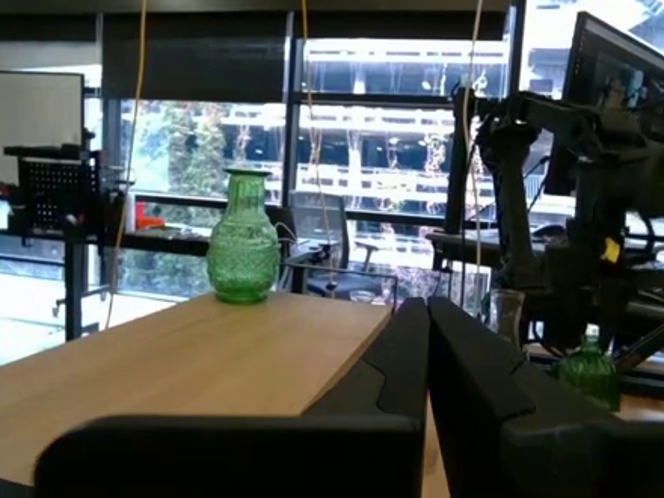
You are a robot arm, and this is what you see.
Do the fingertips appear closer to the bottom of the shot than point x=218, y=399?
No

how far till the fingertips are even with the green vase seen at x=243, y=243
About 35.0 cm

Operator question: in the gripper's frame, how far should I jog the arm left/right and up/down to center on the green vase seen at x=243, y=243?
Left 14.3 cm, then down 12.0 cm

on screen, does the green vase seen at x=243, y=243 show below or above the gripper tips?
Above

